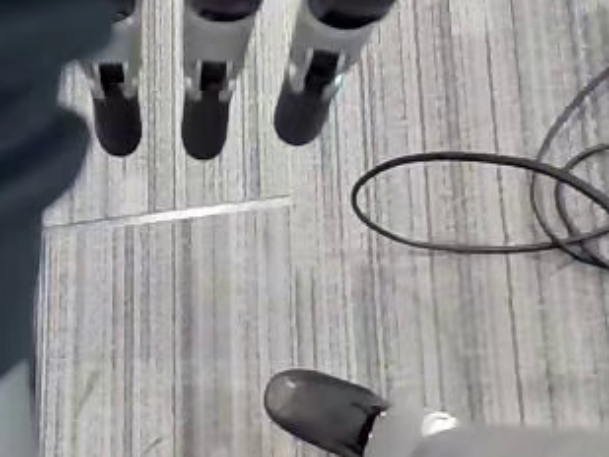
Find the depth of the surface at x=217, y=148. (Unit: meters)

0.182 m

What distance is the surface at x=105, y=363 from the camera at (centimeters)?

64.5 cm

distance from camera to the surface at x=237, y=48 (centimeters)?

14.1 cm

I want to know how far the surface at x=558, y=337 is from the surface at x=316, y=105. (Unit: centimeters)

48.0 cm

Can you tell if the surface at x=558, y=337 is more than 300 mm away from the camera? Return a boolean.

True

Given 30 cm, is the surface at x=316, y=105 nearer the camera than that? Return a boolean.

True

